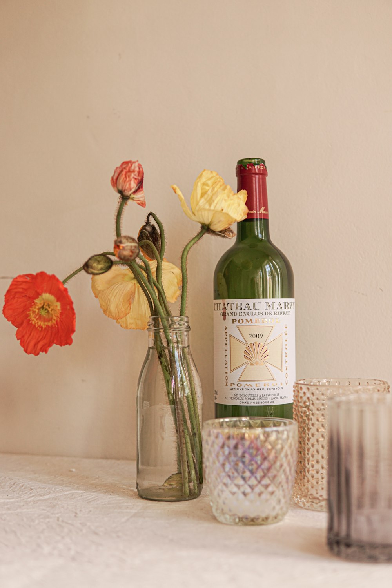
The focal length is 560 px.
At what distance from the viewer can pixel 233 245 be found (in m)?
0.76

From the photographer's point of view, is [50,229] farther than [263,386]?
Yes

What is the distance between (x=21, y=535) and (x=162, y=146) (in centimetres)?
55

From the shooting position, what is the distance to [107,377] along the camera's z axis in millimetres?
842

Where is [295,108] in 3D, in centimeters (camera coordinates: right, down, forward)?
(14, -26, 77)

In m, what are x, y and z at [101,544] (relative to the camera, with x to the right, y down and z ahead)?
(-0.08, 0.21, 0.48)

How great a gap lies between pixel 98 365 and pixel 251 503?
401mm

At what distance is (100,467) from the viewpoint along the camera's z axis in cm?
78

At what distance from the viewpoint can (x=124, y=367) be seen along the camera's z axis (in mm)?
834

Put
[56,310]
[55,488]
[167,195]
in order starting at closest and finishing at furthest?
[56,310]
[55,488]
[167,195]

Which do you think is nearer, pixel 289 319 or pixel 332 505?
pixel 332 505

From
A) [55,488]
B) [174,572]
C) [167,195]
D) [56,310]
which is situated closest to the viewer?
[174,572]

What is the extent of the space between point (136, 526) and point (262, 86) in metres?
0.59

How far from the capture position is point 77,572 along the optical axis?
0.42 metres

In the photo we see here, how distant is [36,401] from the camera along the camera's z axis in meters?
0.88

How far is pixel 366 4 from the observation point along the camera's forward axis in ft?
2.45

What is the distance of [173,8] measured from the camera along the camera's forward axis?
831 mm

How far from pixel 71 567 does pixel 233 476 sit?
16 centimetres

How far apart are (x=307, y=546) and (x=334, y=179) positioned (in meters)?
0.47

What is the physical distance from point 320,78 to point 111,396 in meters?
0.54

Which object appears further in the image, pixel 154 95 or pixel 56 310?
pixel 154 95

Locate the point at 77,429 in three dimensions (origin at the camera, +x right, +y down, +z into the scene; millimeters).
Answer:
(-181, 207, 856)

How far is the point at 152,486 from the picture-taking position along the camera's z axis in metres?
0.63
